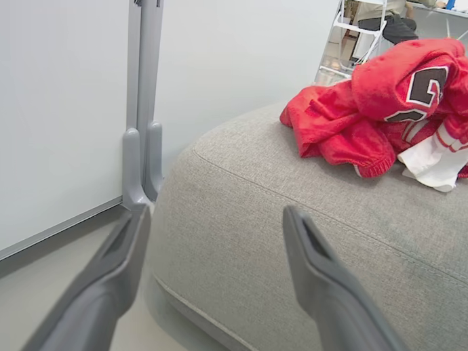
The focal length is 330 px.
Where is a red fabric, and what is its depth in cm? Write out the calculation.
Pixel: (334, 115)
Endpoints: (369, 62), (398, 152)
Apparent span = sqrt((398 - 369)^2 + (152 - 62)^2) = 95 px
Real span ≈ 11.0 cm
Depth = focal length * real span / apparent span = 330 * 11.0 / 95 = 38.2 cm
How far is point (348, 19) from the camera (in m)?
3.162
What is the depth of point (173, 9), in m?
0.644
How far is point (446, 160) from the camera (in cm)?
36.7
